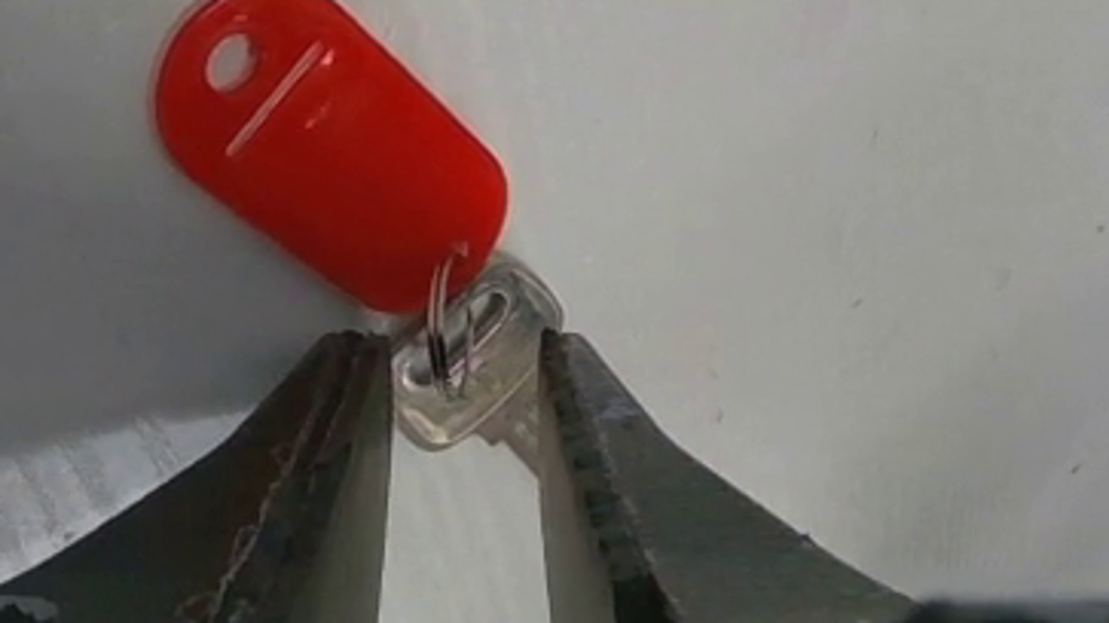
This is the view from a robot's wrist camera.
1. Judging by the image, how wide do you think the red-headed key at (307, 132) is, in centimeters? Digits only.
2.2
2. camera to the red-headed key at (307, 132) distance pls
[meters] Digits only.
0.135
